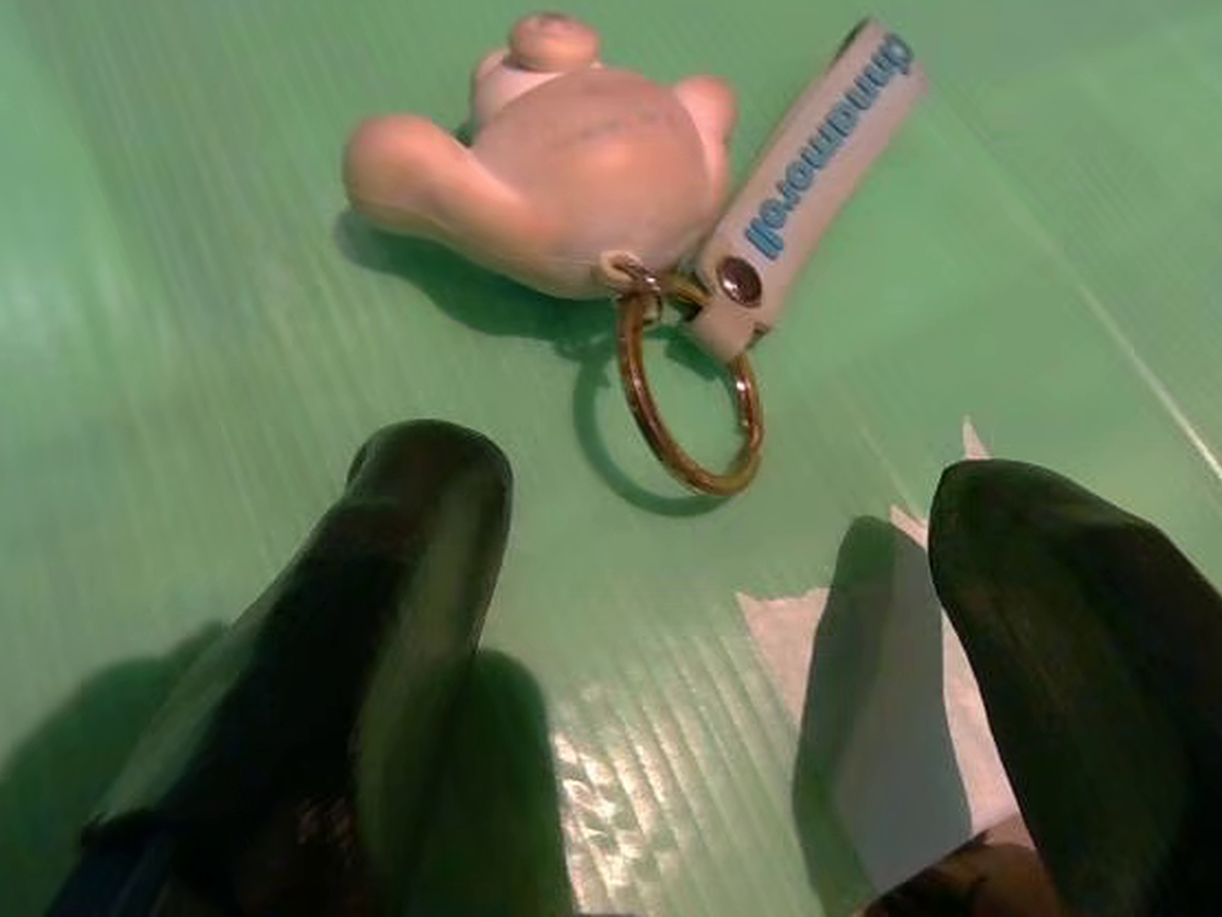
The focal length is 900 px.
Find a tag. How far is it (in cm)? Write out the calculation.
Position in the image: (841, 126)
Opposite edges: (758, 165), (835, 215)
Size in pixels = sqrt((835 - 758)^2 + (215 - 165)^2) = 92 px
Physical size: about 1.4 cm
Depth = focal length * physical size / size in pixels = 900 * 1.4 / 92 = 13.7 cm
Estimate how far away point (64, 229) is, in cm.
12.0
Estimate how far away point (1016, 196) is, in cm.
15.9
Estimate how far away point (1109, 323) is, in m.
0.153
